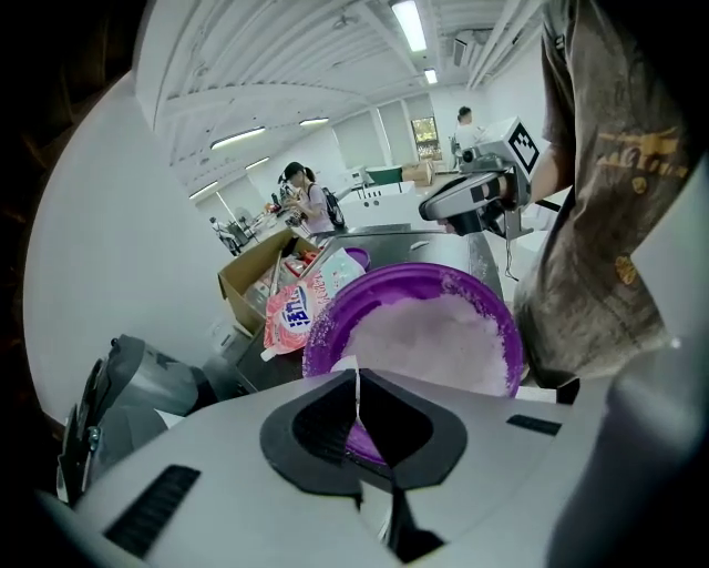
The spot at (420, 185) or the spot at (315, 326), farther from camera?
Answer:
The spot at (420, 185).
Could you tell me how far apart the spot at (400, 153) and the spot at (212, 363) really are?
Answer:
555.6 cm.
How distant is the spot at (506, 336) from the spot at (362, 326)?
Answer:
14.4 cm.
Tell me the distance from the camera to the spot at (362, 326).
Answer:
19.6 cm.
Please tell me whether the spot at (506, 336) or the spot at (392, 352) is farther from the camera.
Answer:
The spot at (392, 352).
